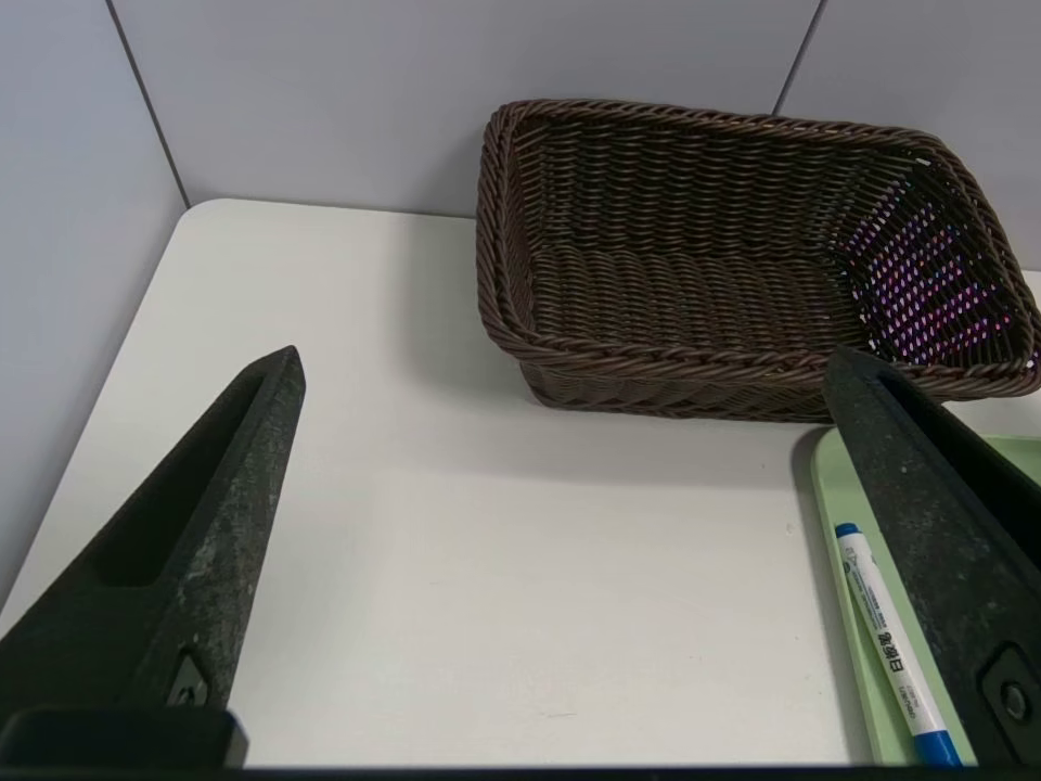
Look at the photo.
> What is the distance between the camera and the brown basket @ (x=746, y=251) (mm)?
502
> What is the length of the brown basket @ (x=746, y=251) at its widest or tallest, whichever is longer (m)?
0.300
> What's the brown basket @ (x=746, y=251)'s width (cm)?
19.4
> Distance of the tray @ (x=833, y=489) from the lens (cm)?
40.7
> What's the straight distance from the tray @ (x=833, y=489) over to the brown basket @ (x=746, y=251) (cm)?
18.5
